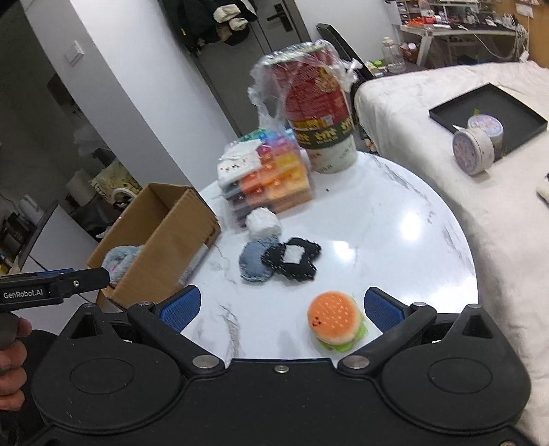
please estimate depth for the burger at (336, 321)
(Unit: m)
That's 0.221 m.
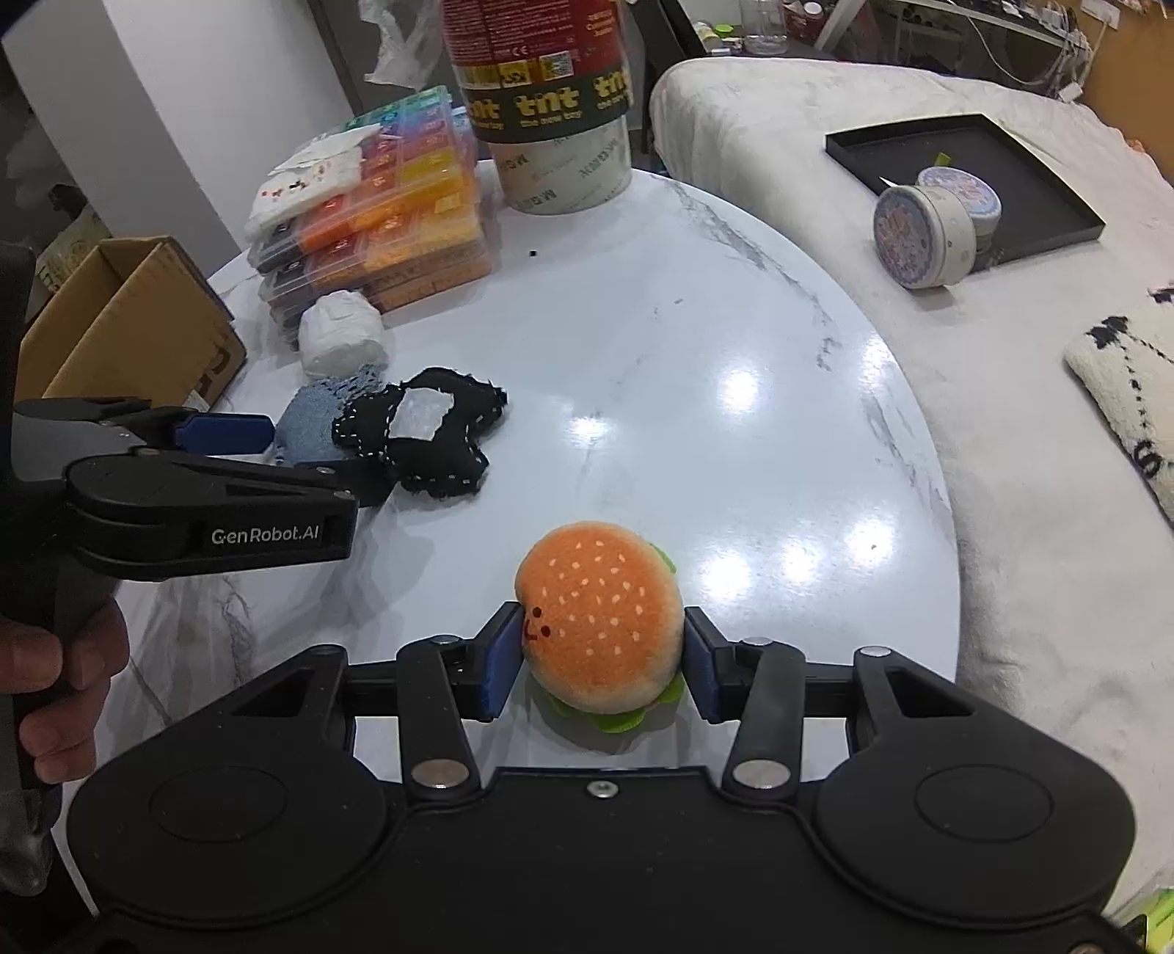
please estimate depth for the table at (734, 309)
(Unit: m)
That's 0.242 m.
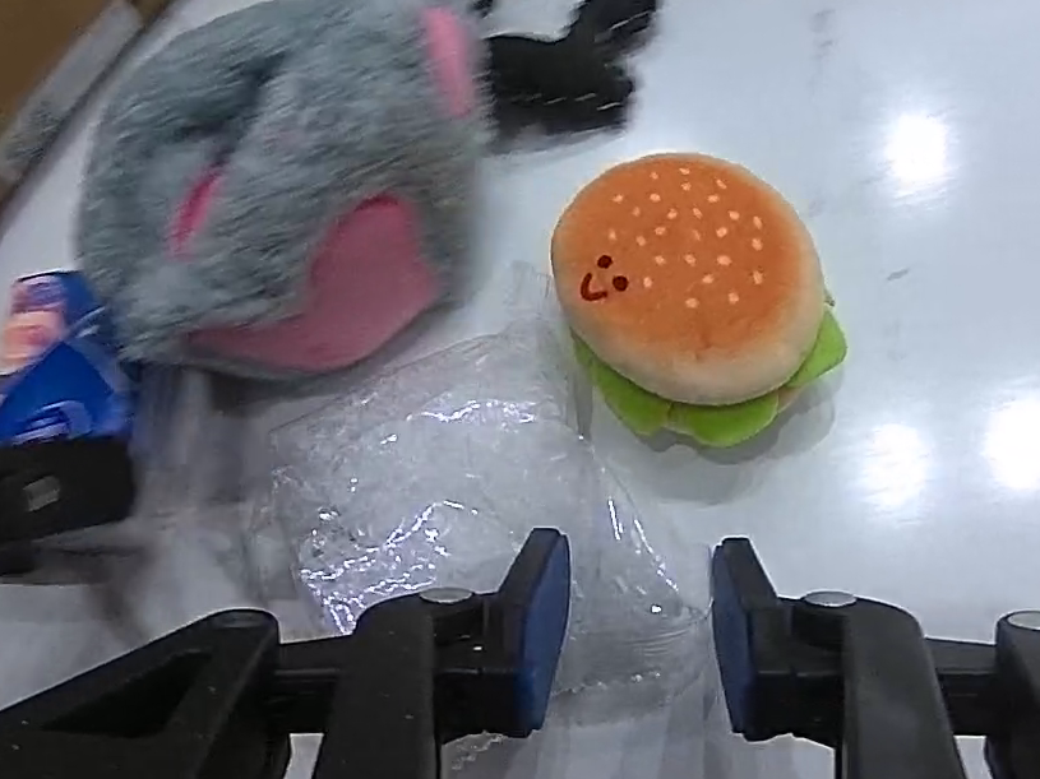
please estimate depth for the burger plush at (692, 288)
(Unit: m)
That's 0.170 m.
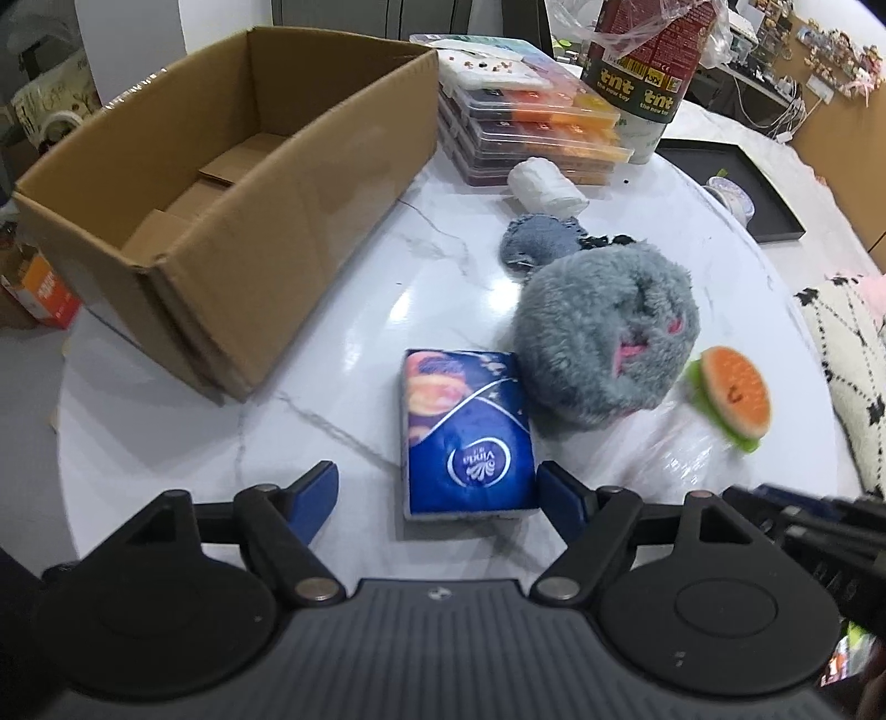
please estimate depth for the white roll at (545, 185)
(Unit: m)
That's 0.238 m.
